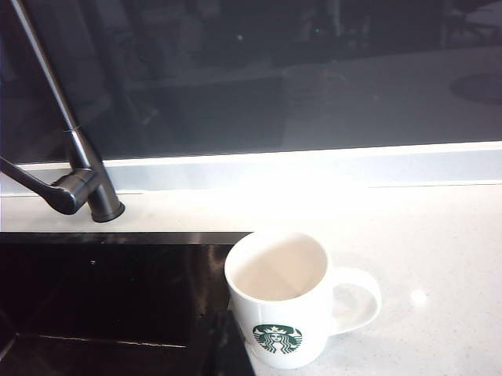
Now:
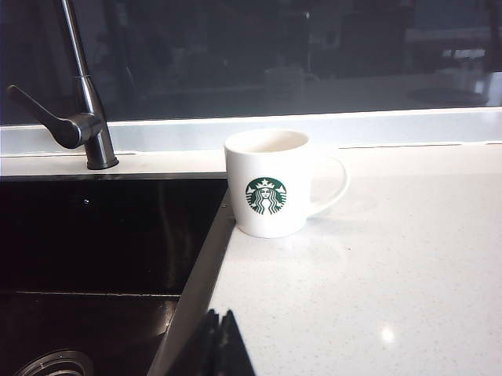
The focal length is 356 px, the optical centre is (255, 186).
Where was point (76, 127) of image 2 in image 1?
[69, 194]
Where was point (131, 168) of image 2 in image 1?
[137, 221]
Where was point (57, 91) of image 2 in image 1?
[52, 129]
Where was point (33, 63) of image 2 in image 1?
[21, 101]
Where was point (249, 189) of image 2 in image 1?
[257, 331]
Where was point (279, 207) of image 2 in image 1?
[294, 348]
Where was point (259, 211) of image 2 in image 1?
[270, 350]
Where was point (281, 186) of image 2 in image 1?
[294, 331]
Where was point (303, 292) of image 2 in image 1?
out of view
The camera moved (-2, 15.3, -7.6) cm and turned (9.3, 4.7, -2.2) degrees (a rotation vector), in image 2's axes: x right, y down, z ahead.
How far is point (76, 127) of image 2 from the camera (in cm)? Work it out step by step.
Same point in image 1: (69, 194)
Lens distortion: small
Corrected for the turn = (69, 194) rotated by (-9.3, -4.7, 2.2) degrees = (25, 246)
Parallax in y = 246 - 127 = 119 px
Pixels from centre = 246 - 186 = 60 px
Depth = (focal length * move down - pixels from centre * move ahead) / parallax = (356 * 15.3 - 60 * (-7.6)) / 119 = (5446.8 - (-456)) / 119 = 5902.8 / 119 = 49.6 cm
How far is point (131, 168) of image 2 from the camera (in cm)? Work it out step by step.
Same point in image 1: (137, 221)
Lens distortion: small
Corrected for the turn = (137, 221) rotated by (-9.3, -4.7, 2.2) degrees = (97, 277)
Parallax in y = 277 - 168 = 109 px
Pixels from centre = 277 - 186 = 91 px
Depth = (focal length * move down - pixels from centre * move ahead) / parallax = (356 * 15.3 - 91 * (-7.6)) / 109 = (5446.8 - (-691.6)) / 109 = 6138.4 / 109 = 56.3 cm
